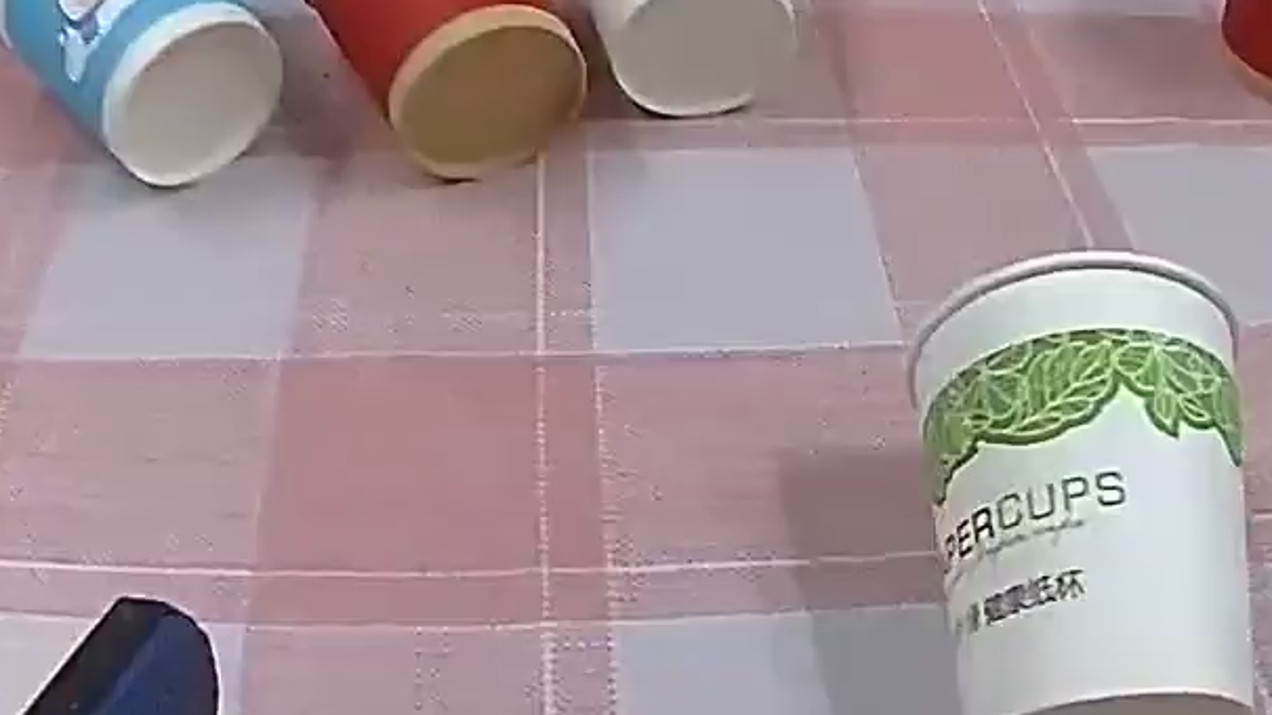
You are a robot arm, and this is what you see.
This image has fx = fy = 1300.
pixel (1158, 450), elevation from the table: 6.5 centimetres
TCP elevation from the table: 12.2 centimetres
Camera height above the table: 23.6 centimetres
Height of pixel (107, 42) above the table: 4.9 centimetres
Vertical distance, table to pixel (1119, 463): 6.4 centimetres
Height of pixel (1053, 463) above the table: 6.1 centimetres
